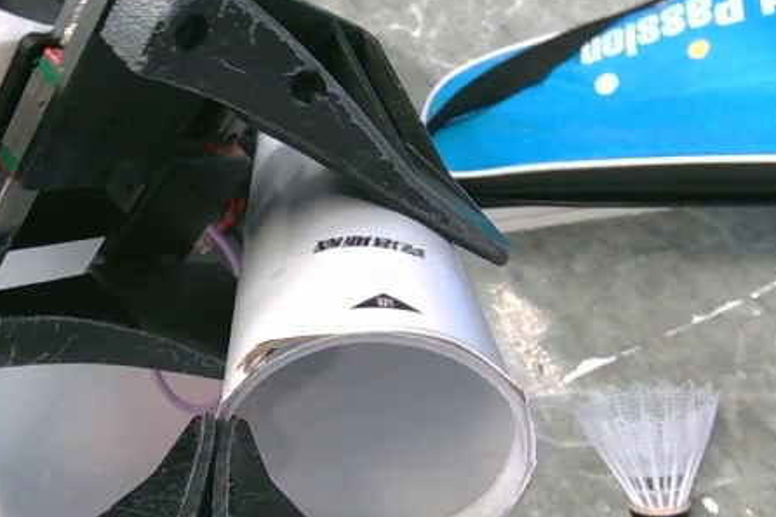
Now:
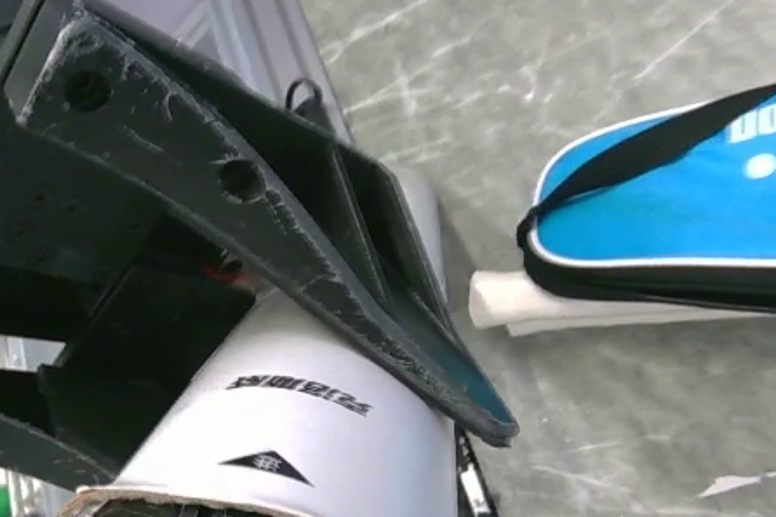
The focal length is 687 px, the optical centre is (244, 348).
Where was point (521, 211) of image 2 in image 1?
hidden
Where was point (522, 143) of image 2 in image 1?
[412, 75]
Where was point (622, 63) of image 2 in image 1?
[494, 0]
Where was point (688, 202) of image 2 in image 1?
[549, 117]
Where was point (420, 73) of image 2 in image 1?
hidden
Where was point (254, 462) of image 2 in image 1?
moved
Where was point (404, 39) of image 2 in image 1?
out of view
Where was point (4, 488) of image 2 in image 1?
out of view
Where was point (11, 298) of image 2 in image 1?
moved
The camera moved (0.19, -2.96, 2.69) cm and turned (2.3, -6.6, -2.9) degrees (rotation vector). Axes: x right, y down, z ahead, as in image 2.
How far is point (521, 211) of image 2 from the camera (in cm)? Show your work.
In image 1: hidden, so can't triangulate
Depth ≈ 40.9 cm
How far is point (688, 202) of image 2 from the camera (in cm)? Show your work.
In image 1: (549, 117)
Lens distortion: small
With the camera's turn undone = (549, 117) rotated by (-2.3, 6.6, 2.9) degrees = (656, 153)
Disparity in y = 153 − 202 = -49 px
Pixels from centre = 153 − 348 = -195 px
Depth = (focal length × move down − pixels from centre × move ahead) / disparity = (687 × (-2.96) − (-195) × 2.69) / (-49) = (-2033.52 − (-524.55)) / (-49) = -1508.97 / (-49) = 30.8 cm
